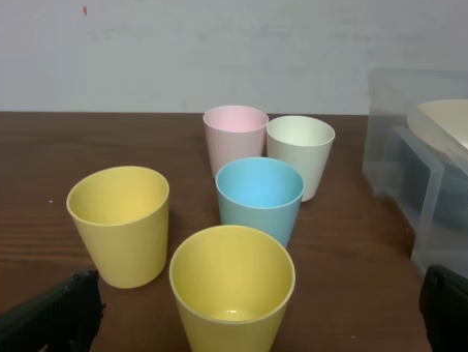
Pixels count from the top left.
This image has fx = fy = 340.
For a person standing opposite the camera and facing it, which side of the blue cup near <259, 184> is the yellow cup near <118, 205> on from their point of view, right or left? -> right
If a hook dragged the yellow cup near <118, 205> horizontally until it reached the nearer side edge of the picture, would it move right or left? -> left
